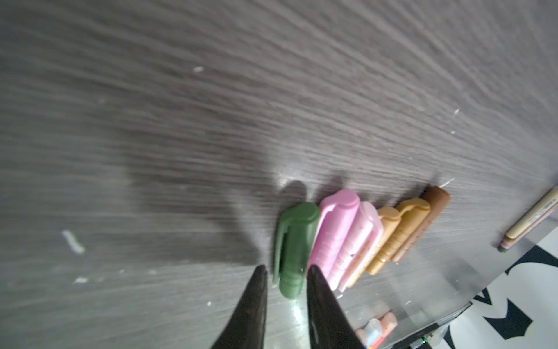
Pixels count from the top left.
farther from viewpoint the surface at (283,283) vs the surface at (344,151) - the surface at (283,283)
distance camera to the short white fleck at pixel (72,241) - 5.9 cm
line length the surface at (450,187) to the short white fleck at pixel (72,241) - 20.0 cm
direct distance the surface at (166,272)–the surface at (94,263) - 2.3 cm
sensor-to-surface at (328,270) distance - 10.5 cm
